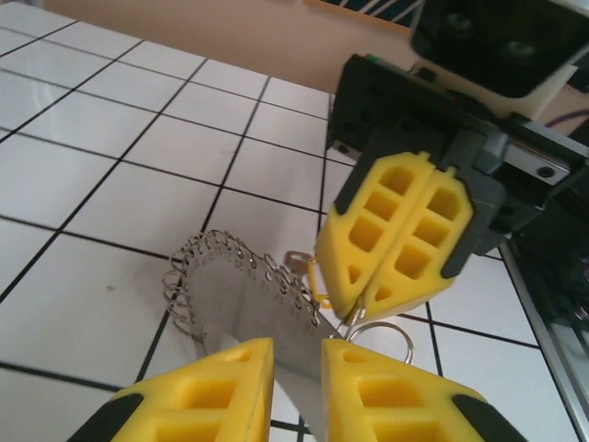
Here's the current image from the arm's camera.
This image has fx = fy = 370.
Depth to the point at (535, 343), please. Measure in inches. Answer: 12.1 inches
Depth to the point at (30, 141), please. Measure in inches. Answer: 13.3 inches
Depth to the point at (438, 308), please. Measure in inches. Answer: 12.2 inches
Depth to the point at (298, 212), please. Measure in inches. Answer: 14.0 inches
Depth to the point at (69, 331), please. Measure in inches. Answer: 8.8 inches
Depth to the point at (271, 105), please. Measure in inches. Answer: 19.8 inches
